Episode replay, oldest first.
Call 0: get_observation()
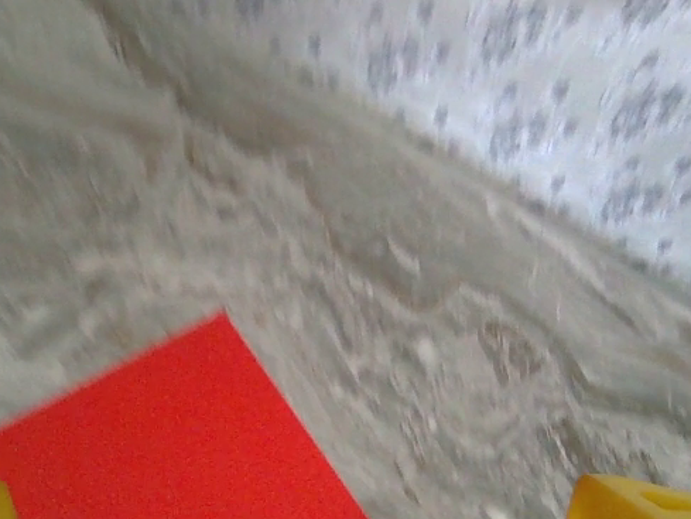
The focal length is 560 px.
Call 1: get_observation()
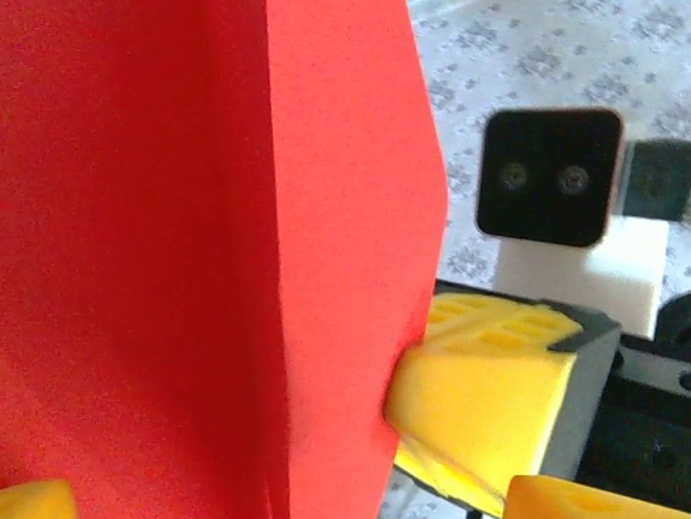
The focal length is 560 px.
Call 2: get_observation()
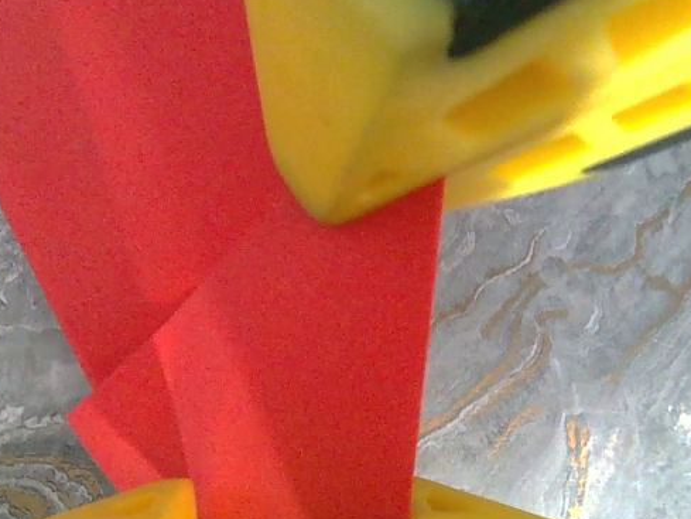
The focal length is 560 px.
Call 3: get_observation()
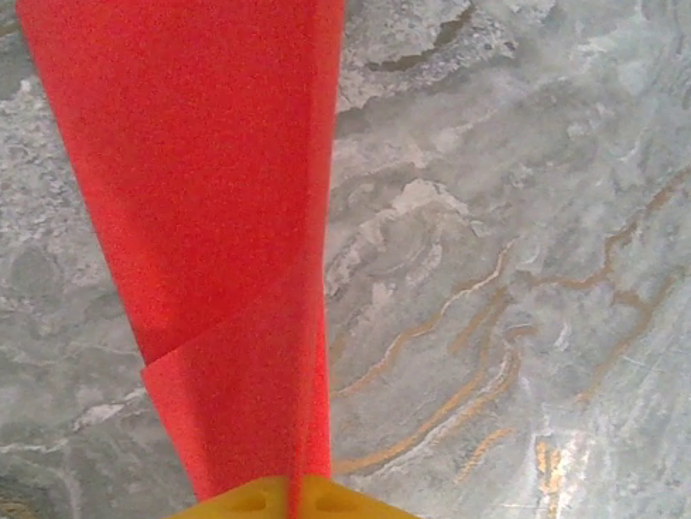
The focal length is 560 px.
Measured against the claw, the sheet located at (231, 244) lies left.
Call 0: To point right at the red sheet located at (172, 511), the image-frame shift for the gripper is down.
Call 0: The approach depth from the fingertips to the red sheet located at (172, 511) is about 5 inches.
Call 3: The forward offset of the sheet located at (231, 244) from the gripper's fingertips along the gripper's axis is 2 inches.
